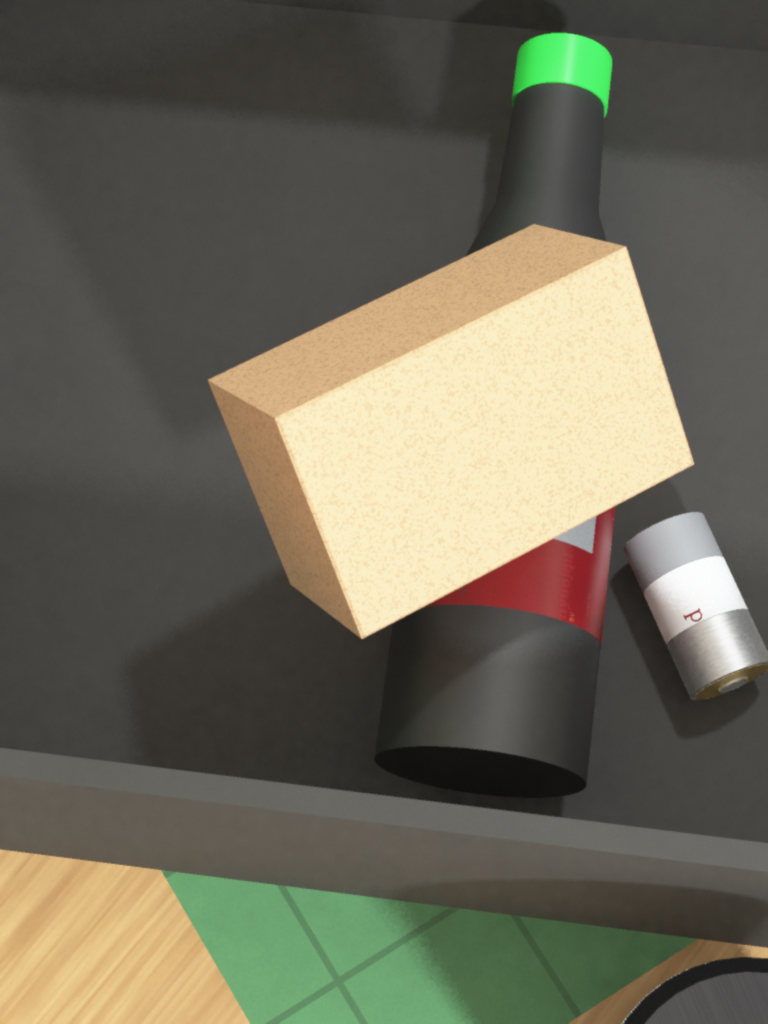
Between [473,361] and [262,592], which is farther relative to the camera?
[262,592]

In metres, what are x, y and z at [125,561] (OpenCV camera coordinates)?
(-0.080, 0.015, 0.635)

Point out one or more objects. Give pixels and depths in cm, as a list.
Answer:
- battery (697, 606): 59.8 cm

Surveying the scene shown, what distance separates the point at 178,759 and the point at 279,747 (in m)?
0.03

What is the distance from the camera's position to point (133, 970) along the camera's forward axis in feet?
1.96

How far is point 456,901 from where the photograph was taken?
1.930ft

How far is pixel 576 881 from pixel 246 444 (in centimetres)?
14.1

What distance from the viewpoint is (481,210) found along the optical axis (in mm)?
671

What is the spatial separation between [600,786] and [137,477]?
17.2 centimetres

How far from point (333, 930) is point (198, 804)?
0.389 ft

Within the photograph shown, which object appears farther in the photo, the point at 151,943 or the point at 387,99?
the point at 387,99

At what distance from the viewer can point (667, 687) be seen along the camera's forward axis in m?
0.62

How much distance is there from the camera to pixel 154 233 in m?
0.67

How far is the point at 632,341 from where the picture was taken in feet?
1.73

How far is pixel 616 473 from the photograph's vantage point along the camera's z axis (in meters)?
0.54

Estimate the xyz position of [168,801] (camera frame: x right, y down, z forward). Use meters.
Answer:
(-0.052, 0.070, 0.498)

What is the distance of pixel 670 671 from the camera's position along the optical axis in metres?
0.62

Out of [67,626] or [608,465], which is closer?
[608,465]
